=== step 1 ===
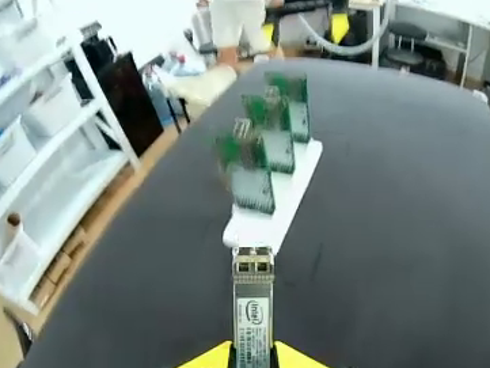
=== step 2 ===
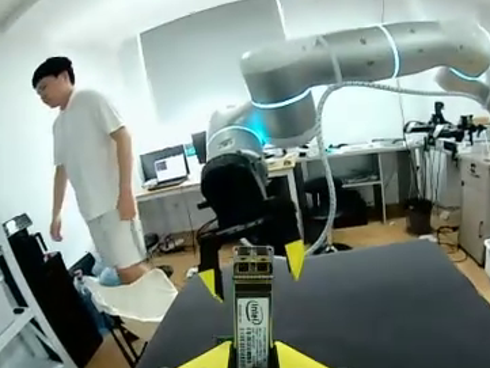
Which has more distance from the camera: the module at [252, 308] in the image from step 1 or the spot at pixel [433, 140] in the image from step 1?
spot at pixel [433, 140] in the image from step 1
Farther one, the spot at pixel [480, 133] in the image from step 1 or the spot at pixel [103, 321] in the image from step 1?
spot at pixel [480, 133] in the image from step 1
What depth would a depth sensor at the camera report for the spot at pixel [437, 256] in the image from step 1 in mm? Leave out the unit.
305
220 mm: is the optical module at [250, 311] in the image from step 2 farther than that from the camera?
nope
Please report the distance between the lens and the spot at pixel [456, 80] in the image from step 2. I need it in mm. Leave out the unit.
415
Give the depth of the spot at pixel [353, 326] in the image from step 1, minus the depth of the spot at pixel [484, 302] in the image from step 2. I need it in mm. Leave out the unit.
-96
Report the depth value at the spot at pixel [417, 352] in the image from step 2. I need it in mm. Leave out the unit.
327
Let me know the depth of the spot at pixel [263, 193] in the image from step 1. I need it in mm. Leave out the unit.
333
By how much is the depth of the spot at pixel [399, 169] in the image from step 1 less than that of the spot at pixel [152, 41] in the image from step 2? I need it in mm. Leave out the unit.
2579
